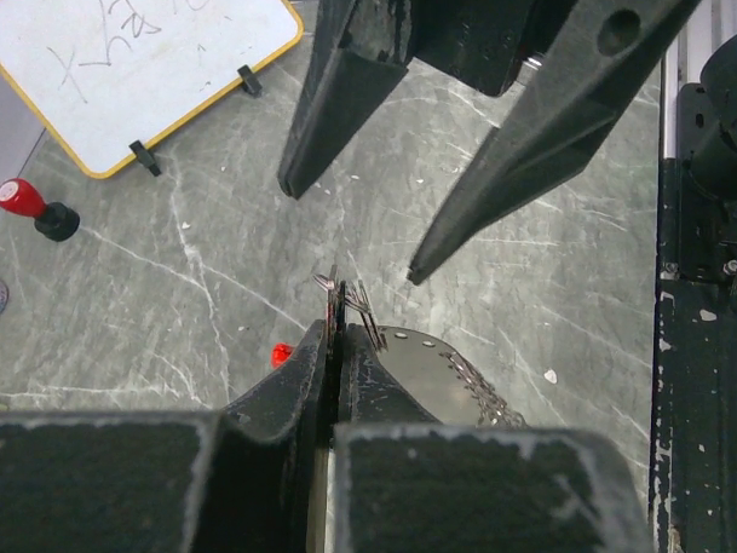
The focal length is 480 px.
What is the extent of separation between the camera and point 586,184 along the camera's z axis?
1.423ft

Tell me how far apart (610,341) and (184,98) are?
49.4 centimetres

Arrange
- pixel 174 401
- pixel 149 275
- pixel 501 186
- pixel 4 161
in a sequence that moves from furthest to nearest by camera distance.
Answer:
pixel 4 161 → pixel 149 275 → pixel 174 401 → pixel 501 186

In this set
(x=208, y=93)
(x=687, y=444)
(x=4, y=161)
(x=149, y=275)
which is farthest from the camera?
(x=4, y=161)

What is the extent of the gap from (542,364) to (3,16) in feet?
2.079

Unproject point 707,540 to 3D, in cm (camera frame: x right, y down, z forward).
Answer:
(22.5, 17.6, 31.5)

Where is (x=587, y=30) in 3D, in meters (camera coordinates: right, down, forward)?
(0.049, -0.055, 0.107)

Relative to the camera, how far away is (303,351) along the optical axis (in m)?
0.113

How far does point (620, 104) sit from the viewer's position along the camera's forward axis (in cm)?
11.7

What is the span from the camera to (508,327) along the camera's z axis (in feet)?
1.299

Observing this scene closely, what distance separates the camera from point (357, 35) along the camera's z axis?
0.135m

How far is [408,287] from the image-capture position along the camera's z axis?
0.426m

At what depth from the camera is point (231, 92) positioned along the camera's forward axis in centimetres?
56.7

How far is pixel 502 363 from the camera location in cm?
38.5

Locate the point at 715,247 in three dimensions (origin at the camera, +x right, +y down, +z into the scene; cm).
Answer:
(28.0, -2.3, 38.2)

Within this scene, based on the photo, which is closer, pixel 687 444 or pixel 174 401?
pixel 687 444

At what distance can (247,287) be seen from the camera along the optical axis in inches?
18.02

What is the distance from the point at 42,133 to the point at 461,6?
67.2 centimetres

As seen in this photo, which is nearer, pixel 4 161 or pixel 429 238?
pixel 429 238

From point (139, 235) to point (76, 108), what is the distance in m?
0.154

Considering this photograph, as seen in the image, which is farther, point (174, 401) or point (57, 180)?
point (57, 180)

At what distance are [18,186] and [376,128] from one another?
0.368m

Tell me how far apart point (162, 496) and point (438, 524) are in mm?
18
